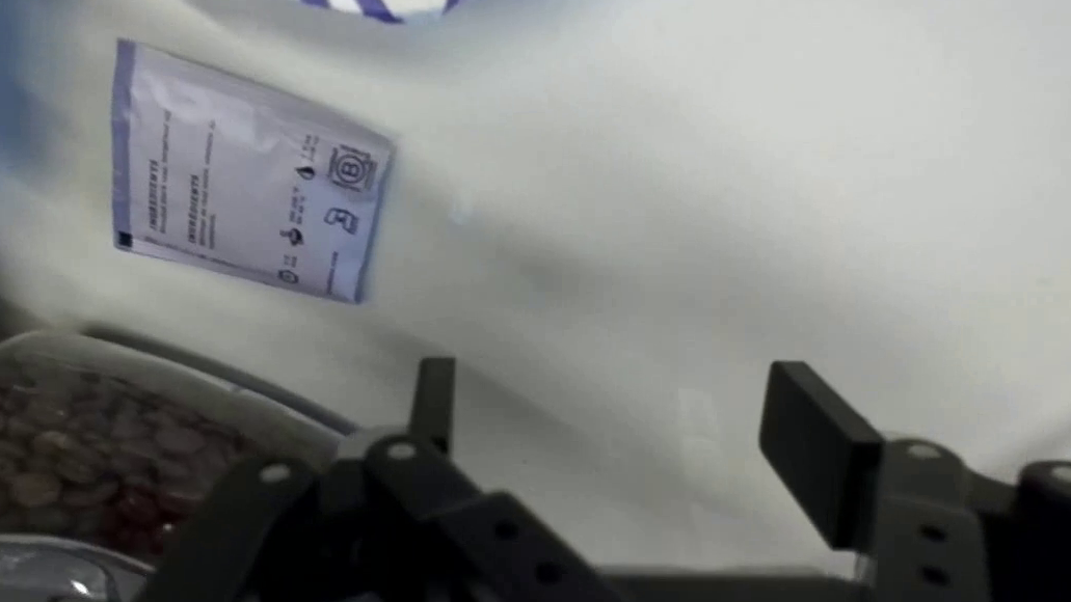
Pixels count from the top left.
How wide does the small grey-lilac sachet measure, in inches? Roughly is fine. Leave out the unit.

3

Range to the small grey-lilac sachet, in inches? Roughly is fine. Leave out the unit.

9

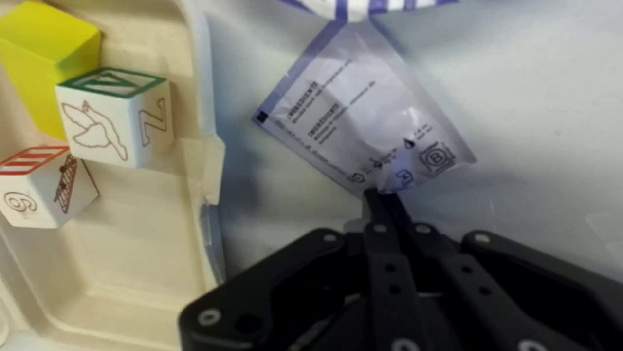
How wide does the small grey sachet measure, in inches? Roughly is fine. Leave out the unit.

3

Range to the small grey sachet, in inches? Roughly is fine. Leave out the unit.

6

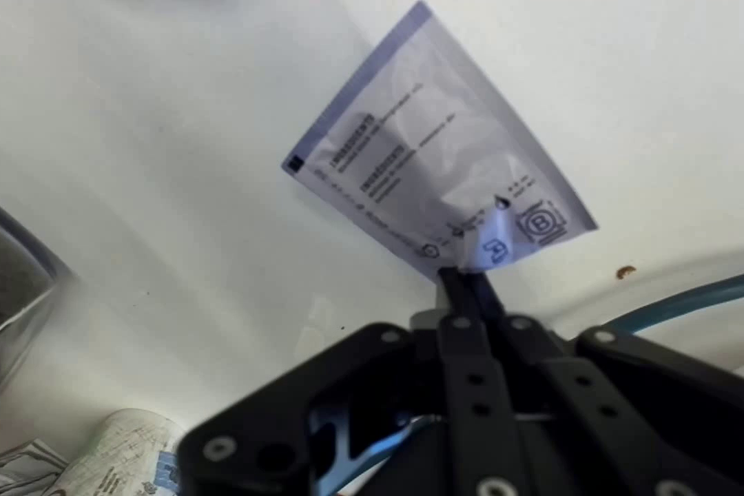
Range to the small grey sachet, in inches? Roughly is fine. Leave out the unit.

6

